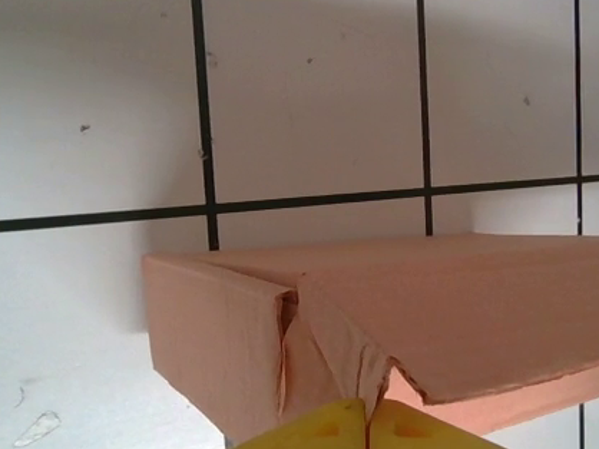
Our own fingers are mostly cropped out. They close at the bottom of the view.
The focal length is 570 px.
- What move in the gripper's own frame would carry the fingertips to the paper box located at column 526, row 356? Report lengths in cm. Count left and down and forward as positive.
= -2.8, -0.9, +0.7
